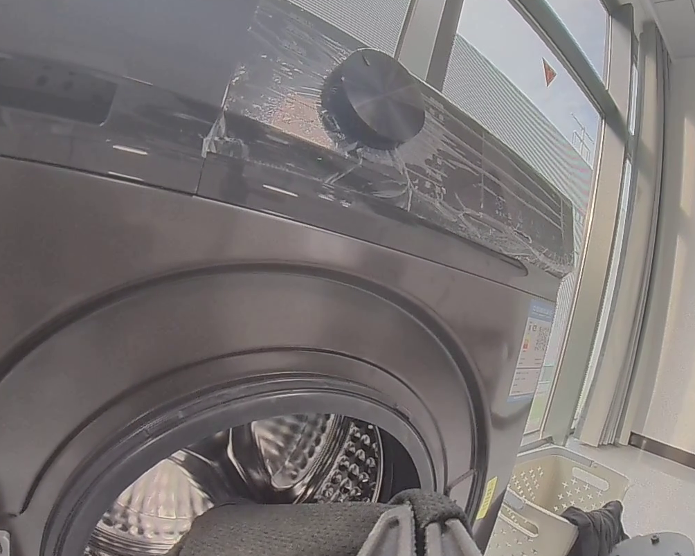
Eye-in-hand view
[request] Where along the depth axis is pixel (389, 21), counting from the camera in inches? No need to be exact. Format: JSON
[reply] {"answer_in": 40}
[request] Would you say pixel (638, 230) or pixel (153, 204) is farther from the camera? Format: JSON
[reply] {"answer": "pixel (638, 230)"}
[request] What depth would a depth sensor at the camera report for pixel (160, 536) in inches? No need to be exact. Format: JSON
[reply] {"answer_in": 17}
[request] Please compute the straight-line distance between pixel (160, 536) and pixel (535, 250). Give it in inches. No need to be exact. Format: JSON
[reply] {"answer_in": 24}
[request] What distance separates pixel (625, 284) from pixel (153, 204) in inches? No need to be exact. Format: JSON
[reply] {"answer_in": 92}
